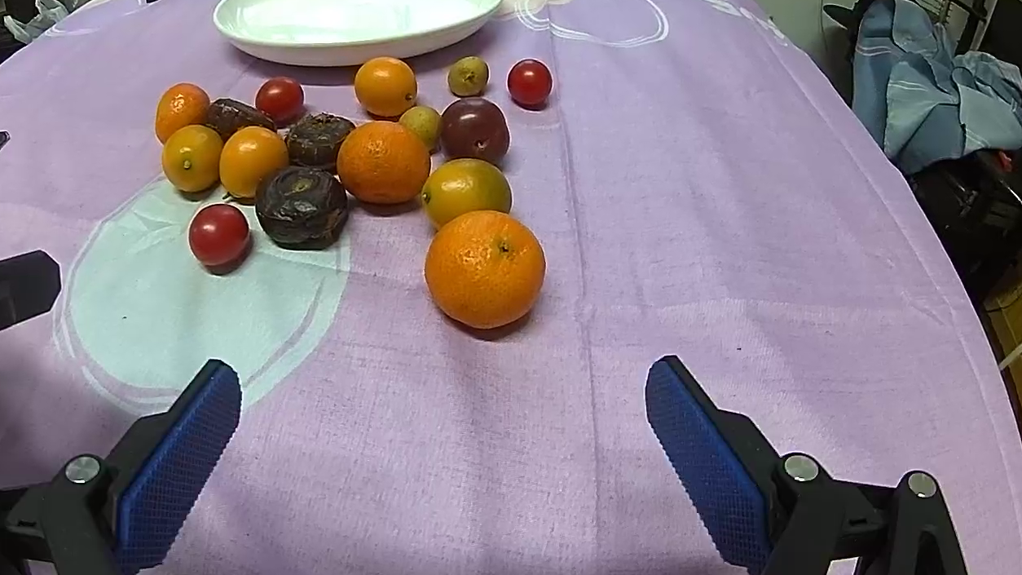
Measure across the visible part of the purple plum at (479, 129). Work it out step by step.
True size ≈ 3.6 cm
Edge pixels: (440, 124), (509, 134)
Apparent size = √((509 - 440)² + (134 - 124)²) = 70 px
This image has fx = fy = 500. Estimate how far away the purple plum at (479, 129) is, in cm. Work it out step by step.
Distance from the camera = focal length × true size / apparent size = 500 × 3.6 / 70 = 25.7 cm
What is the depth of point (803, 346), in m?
0.179
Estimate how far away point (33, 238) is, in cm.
22.9
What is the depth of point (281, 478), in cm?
15.0
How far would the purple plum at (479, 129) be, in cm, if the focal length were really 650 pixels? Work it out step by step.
Distance from the camera = focal length × true size / apparent size = 650 × 3.6 / 70 = 33.4 cm
